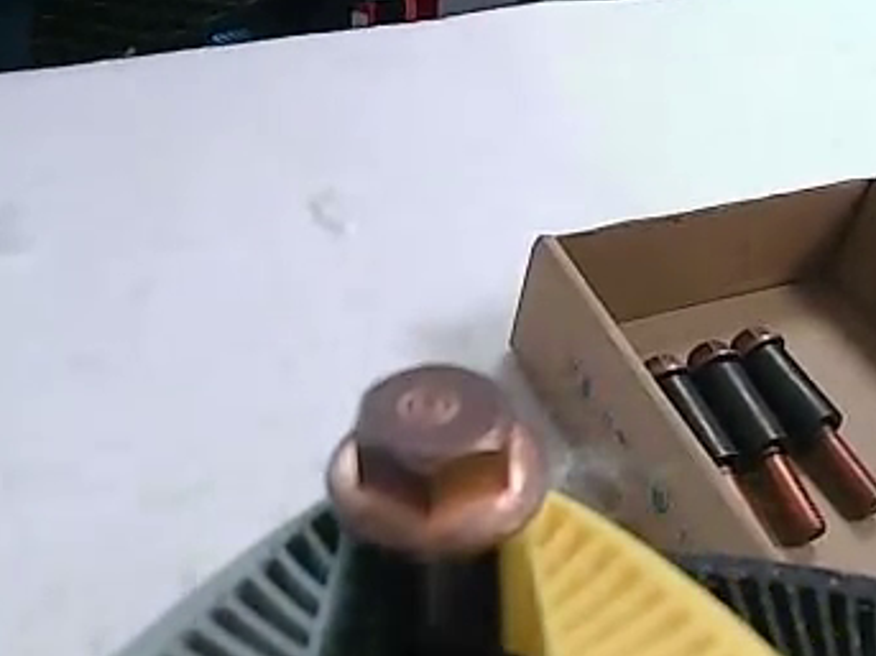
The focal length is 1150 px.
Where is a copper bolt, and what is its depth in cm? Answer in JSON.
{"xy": [438, 473], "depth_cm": 11.1}
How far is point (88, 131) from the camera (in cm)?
45.4
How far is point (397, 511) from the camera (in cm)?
11.4
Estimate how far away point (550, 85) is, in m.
0.524
